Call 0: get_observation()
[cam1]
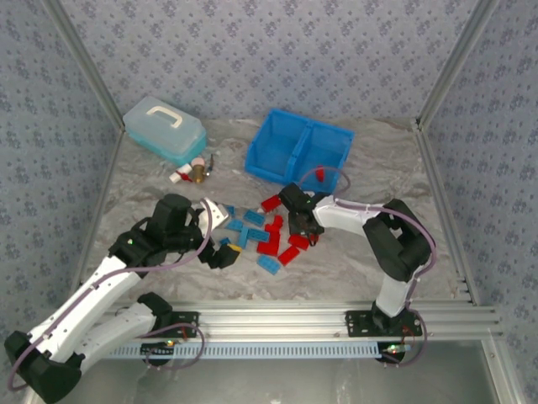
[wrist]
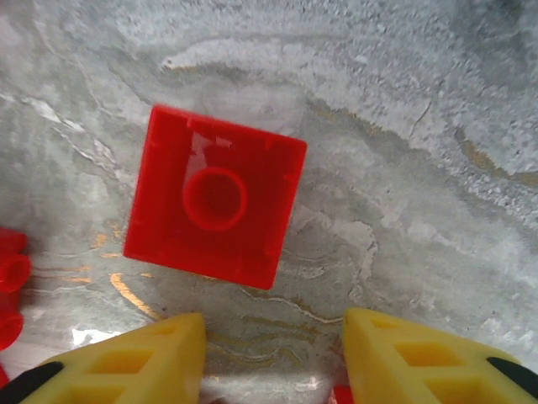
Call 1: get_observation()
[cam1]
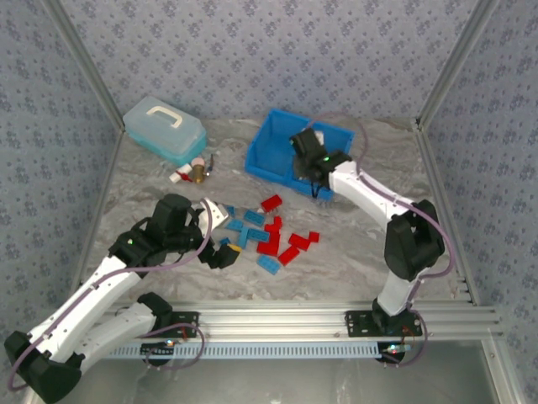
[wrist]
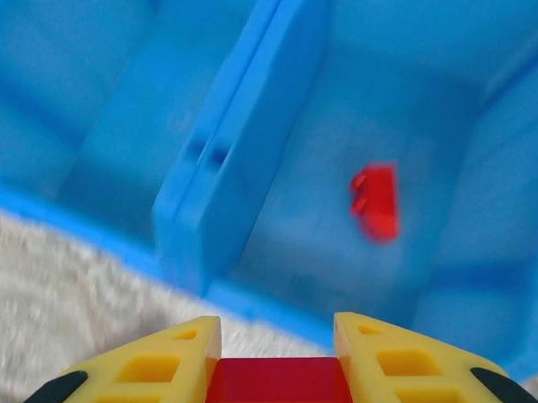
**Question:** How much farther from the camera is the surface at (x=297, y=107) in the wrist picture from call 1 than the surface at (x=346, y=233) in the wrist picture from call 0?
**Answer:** 16.0 cm.

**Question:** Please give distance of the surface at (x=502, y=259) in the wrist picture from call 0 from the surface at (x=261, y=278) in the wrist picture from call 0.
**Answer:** 7.1 cm.

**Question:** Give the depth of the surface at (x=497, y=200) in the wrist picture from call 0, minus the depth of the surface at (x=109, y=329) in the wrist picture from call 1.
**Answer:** -15.6 cm.

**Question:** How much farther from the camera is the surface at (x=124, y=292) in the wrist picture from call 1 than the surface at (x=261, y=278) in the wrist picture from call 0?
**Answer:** 17.6 cm.

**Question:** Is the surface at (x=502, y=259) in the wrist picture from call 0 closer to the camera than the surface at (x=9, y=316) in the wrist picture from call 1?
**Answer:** Yes.

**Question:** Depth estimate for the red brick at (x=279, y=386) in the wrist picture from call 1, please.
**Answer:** 7.1 cm.

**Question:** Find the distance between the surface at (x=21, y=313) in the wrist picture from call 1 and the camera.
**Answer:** 25.4 cm.

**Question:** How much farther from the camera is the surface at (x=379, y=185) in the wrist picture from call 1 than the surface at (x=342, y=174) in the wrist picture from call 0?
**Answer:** 13.6 cm.

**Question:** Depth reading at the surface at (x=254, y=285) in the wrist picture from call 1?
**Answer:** 24.5 cm.

